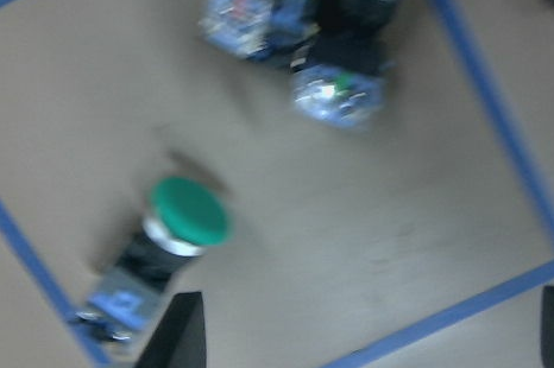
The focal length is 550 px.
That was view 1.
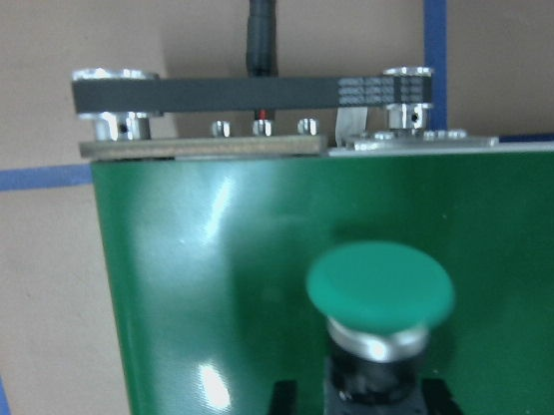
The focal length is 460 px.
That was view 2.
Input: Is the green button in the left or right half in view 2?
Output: Right
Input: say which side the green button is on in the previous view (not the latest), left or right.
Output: Left
